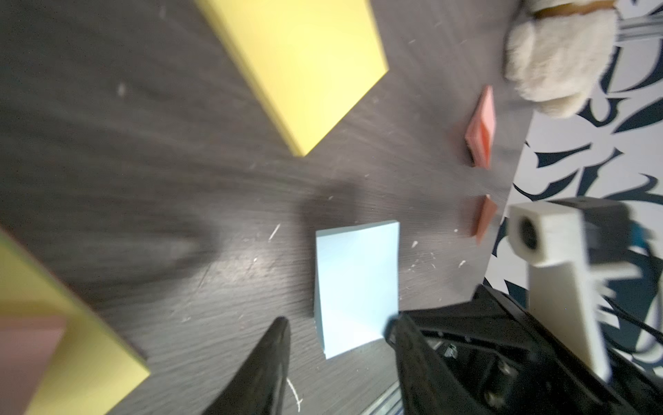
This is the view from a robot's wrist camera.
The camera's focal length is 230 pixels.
- the surface at (187,266) z-depth: 98 mm
- the surface at (471,108) z distance from camera: 282 mm
- the surface at (588,48) range from camera: 284 mm
- the surface at (599,52) to the surface at (588,48) dist: 19 mm
- depth reading for the surface at (599,52): 288 mm
- the surface at (433,71) / the surface at (187,266) distance: 220 mm
